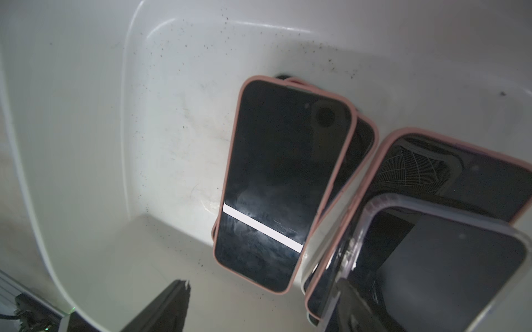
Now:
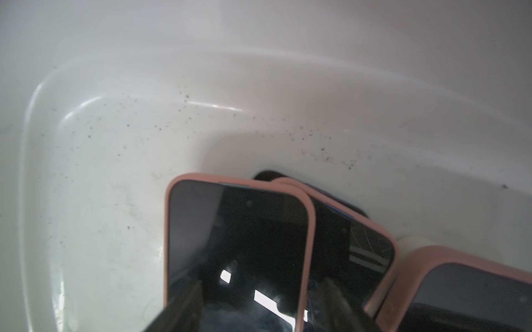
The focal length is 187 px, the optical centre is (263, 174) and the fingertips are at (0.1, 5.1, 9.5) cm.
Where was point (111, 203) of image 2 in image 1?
[173, 108]
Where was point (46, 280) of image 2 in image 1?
[134, 162]
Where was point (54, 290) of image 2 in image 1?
[138, 171]
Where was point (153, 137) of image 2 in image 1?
[202, 55]
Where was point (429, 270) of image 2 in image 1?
[396, 139]
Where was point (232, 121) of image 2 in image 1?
[259, 38]
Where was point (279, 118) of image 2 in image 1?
[296, 33]
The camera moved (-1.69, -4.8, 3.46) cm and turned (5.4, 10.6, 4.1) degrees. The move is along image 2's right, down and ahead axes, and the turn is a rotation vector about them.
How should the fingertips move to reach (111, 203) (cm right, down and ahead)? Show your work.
Same point in image 1: (173, 108)
Lens distortion: small, but non-square pixels can throw off triangulation
Estimated depth ≈ 11.2 cm
Right of the camera = (x − centre x) × depth ÷ focal length = (111 − 263) × 11.2 ÷ 187 = -9.1 cm
Down from the camera = (y − centre y) × depth ÷ focal length = (203 − 174) × 11.2 ÷ 187 = 1.7 cm
Offset = (right, down, depth) − fingertips = (-9.1, 1.7, 11.2) − (0.1, 5.1, 9.5) = (-9.2, -3.4, 1.7) cm
Between the fingers? no
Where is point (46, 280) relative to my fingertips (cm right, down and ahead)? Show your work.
Same point in image 1: (134, 162)
Lens distortion: small, but non-square pixels can throw off triangulation
Estimated depth ≈ 11.5 cm
Right of the camera ≈ -13.4 cm
Down from the camera ≈ 6.0 cm
Offset = (right, down, depth) − fingertips = (-13.4, 6.0, 11.5) − (0.1, 5.1, 9.5) = (-13.5, 0.9, 2.0) cm
Between the fingers? no
